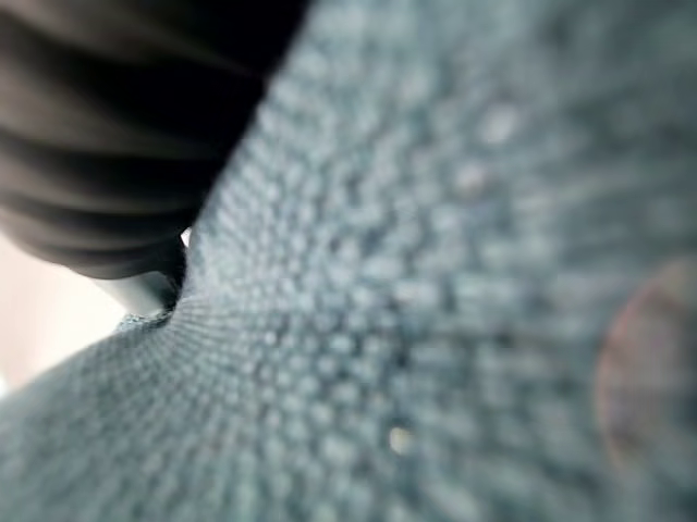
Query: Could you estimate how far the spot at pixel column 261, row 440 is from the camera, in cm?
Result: Roughly 3.4 cm from the viewpoint.
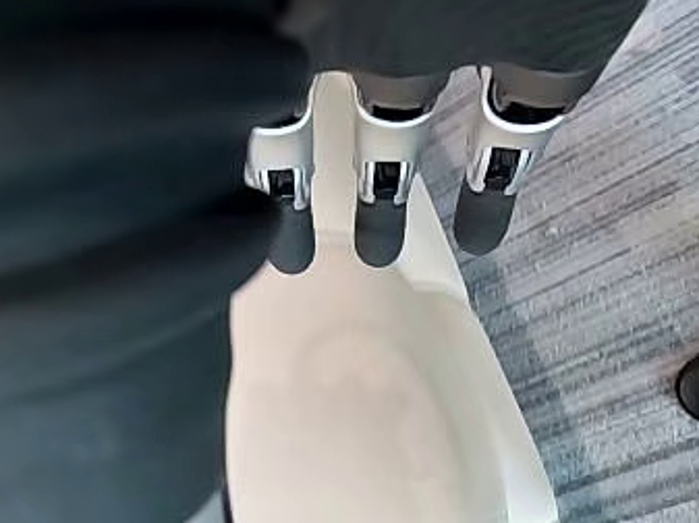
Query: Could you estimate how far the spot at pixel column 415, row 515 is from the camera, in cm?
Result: Roughly 28.1 cm from the viewpoint.
